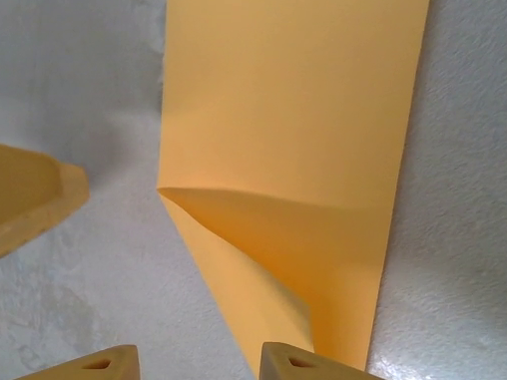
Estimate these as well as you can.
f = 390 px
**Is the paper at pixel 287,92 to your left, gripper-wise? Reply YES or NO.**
NO

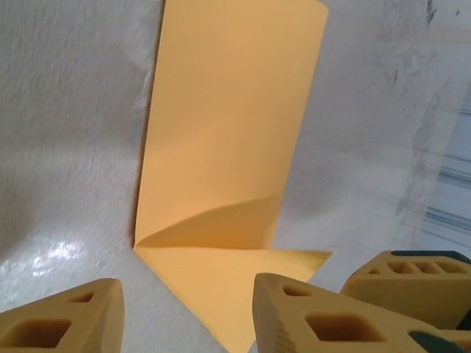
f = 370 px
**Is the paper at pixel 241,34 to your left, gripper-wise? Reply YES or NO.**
NO

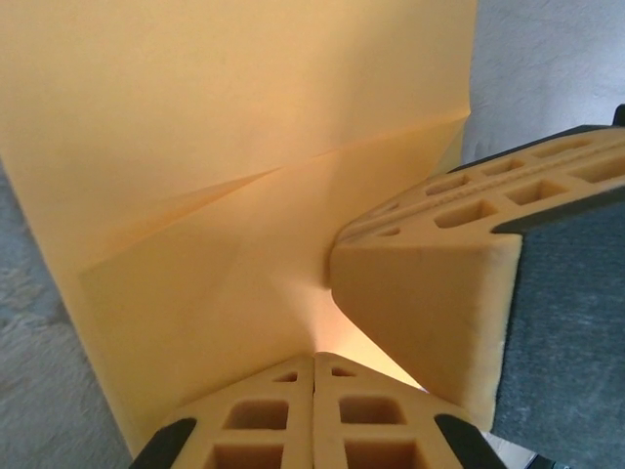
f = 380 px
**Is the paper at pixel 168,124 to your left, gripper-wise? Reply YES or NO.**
YES

